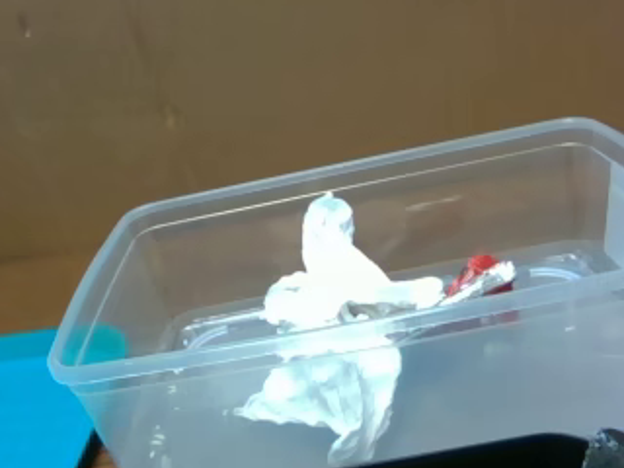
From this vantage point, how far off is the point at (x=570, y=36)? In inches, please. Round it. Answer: 22 inches
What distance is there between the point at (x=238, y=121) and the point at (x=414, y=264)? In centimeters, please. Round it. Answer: 24 centimeters
